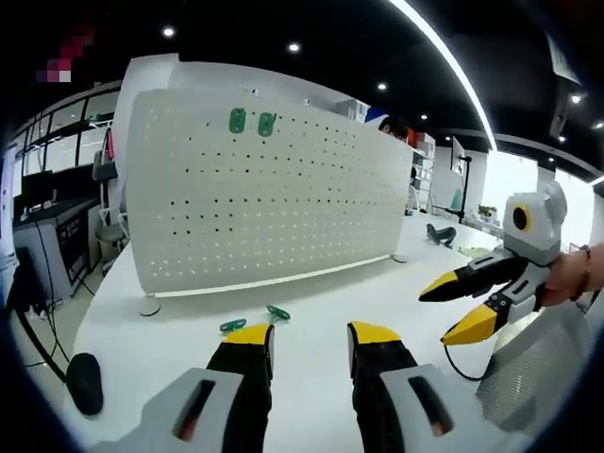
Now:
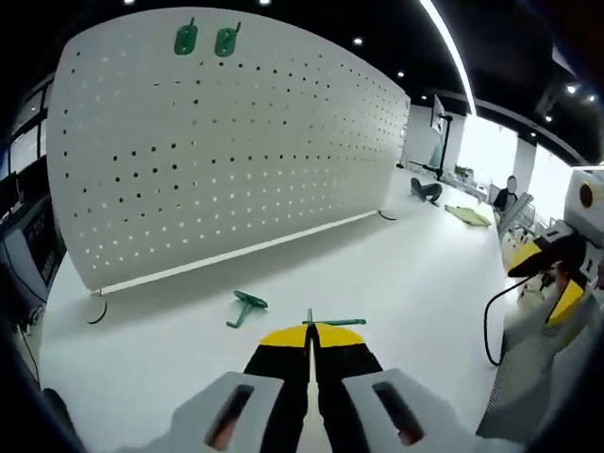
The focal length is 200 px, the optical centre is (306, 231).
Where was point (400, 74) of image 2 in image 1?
[423, 116]
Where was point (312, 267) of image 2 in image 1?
[327, 297]
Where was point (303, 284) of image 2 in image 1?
[317, 307]
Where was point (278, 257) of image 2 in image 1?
[301, 288]
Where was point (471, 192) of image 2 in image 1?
[494, 230]
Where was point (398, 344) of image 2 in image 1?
hidden
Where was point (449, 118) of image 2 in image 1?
[468, 159]
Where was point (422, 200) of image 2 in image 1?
[436, 244]
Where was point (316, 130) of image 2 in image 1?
[334, 192]
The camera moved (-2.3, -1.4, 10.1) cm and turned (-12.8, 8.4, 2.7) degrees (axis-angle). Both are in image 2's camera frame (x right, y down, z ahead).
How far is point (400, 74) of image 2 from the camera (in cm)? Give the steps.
Match in image 1: (423, 116)
Lens distortion: too large to triangulate
Depth by eye ≈ 301.2 cm
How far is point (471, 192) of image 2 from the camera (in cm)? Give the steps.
Match in image 1: (494, 230)
Lens distortion: too large to triangulate
Depth by eye ≈ 237.9 cm
